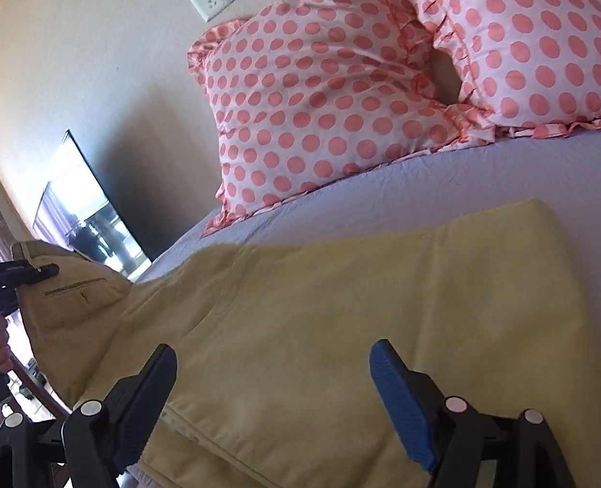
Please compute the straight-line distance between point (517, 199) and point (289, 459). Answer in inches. 9.9
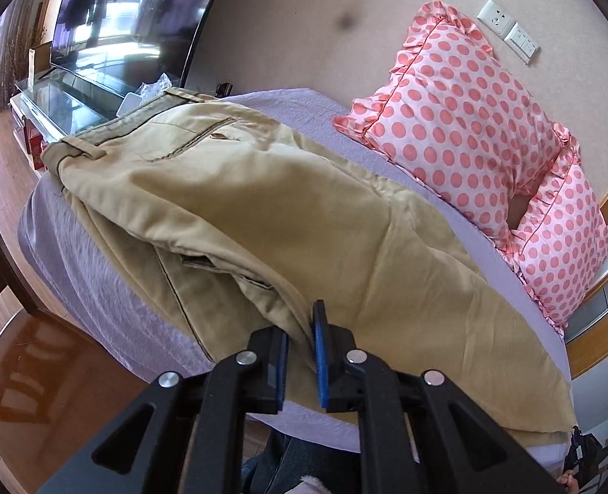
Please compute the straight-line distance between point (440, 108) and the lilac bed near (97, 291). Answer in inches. 21.7
